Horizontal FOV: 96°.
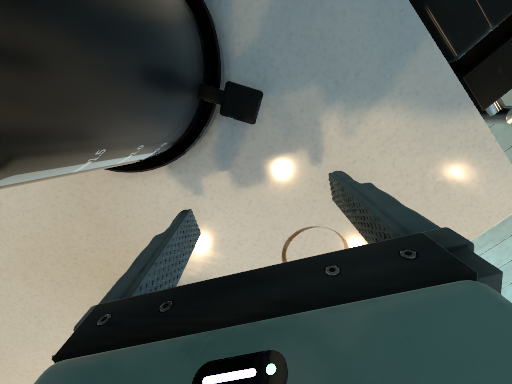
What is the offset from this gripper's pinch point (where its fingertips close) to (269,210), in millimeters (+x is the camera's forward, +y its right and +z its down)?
(67, 10, 10)

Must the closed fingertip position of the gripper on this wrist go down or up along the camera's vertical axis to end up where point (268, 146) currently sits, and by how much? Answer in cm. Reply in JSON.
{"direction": "up", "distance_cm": 5.5}

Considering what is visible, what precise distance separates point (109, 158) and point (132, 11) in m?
0.070

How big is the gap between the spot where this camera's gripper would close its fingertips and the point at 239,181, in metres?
0.064

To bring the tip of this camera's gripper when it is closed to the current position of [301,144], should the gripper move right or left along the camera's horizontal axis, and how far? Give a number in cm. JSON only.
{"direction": "right", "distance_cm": 4.0}

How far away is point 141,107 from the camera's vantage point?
0.115 meters

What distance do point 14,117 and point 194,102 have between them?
123mm

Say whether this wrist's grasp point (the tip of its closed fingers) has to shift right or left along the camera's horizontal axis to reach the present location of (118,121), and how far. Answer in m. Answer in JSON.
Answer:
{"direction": "left", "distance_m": 0.067}

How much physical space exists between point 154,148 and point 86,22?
0.097 metres

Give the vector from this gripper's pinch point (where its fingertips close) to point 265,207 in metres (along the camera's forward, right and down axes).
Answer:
(0.066, 0.006, 0.007)

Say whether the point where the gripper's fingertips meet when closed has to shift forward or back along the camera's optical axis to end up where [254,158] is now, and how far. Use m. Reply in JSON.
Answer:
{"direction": "forward", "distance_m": 0.048}

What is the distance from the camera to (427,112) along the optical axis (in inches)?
8.54

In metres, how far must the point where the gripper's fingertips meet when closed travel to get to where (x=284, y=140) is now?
0.077

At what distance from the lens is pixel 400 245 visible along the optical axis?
67 mm

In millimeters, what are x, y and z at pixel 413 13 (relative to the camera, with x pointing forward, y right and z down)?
(191, 130, -148)

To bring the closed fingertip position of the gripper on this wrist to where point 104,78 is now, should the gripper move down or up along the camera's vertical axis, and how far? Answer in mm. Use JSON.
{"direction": "up", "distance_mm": 52}

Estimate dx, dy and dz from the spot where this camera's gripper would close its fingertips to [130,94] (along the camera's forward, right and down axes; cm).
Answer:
(-8.3, -6.0, -5.4)

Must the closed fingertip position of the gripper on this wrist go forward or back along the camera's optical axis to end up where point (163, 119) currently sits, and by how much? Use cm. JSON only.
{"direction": "back", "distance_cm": 4.3}

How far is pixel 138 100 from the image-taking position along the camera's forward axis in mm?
110

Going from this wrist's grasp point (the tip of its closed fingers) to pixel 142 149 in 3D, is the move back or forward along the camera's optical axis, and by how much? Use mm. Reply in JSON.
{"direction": "back", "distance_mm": 36}
